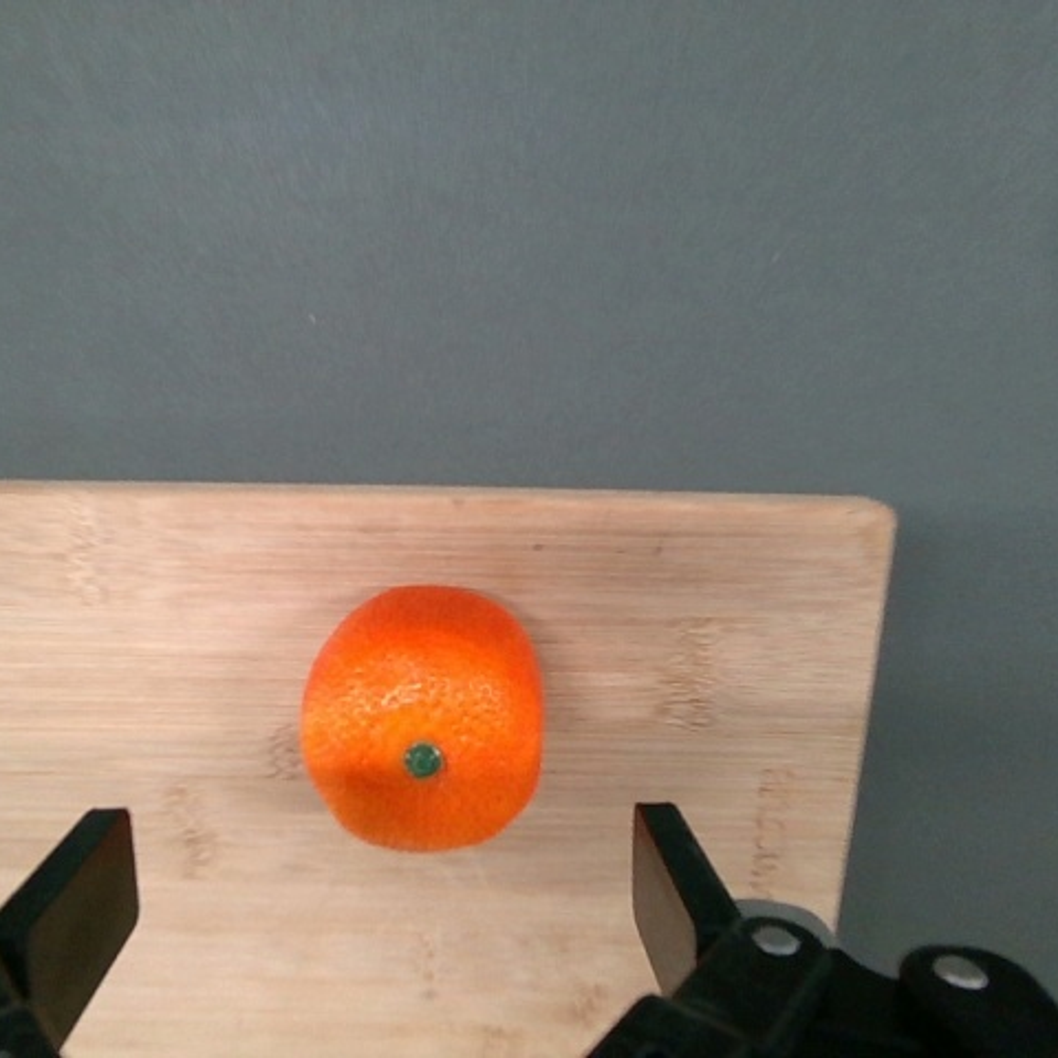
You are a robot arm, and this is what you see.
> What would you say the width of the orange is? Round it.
6 cm.
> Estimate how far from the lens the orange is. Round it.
21 cm.
